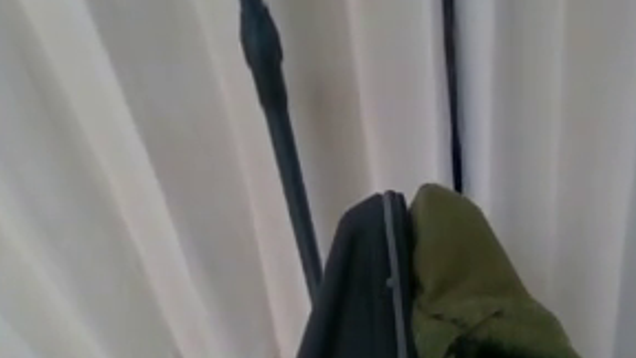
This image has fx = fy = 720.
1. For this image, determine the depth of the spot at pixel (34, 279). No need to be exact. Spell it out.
one thousand one hundred forty-nine millimetres
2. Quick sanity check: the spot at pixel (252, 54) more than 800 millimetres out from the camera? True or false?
false
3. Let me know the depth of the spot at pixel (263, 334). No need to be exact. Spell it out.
one thousand two hundred forty-two millimetres
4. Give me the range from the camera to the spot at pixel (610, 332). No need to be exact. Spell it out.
one thousand eighty-eight millimetres
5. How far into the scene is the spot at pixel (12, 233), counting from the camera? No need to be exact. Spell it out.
one thousand sixty-two millimetres
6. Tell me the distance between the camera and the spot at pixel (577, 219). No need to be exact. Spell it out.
nine hundred eighty-seven millimetres
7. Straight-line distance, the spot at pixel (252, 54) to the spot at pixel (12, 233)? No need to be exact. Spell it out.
six hundred fifteen millimetres
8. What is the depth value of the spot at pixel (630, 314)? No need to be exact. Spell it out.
one thousand eighty-three millimetres
